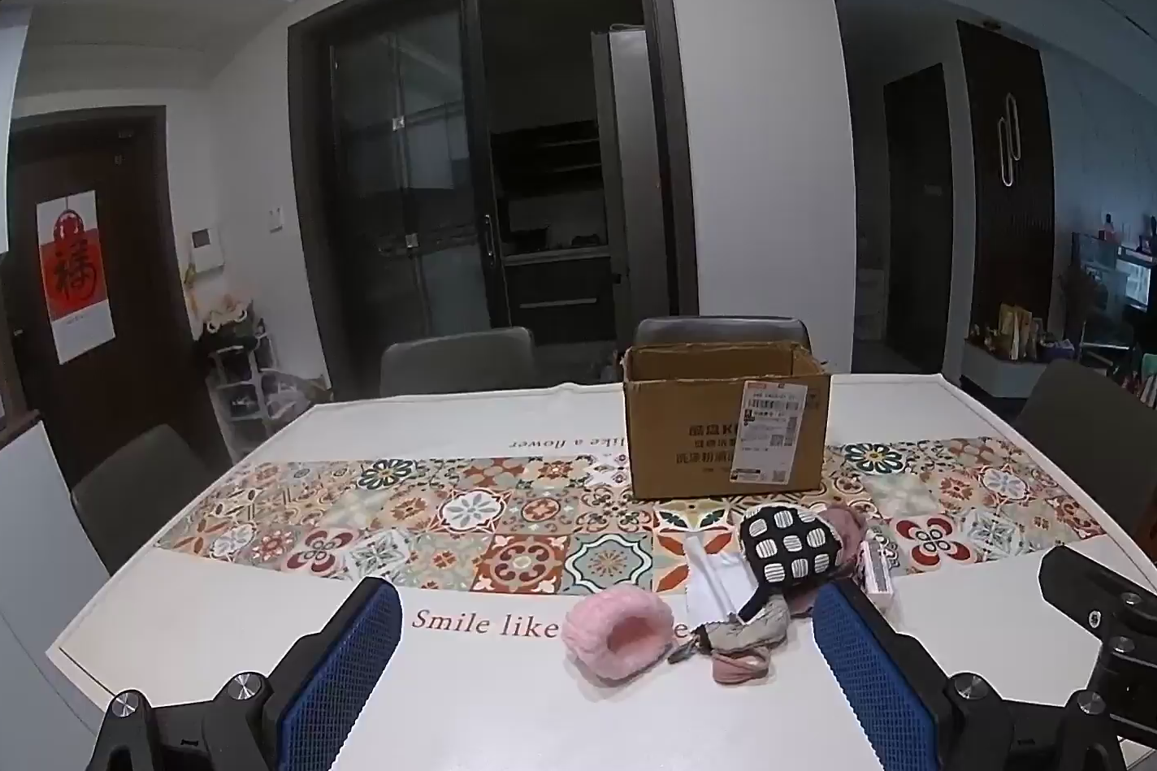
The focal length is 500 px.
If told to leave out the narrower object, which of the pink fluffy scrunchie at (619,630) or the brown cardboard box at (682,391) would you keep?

The brown cardboard box

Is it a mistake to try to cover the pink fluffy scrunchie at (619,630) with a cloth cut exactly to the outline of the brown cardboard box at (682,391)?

No

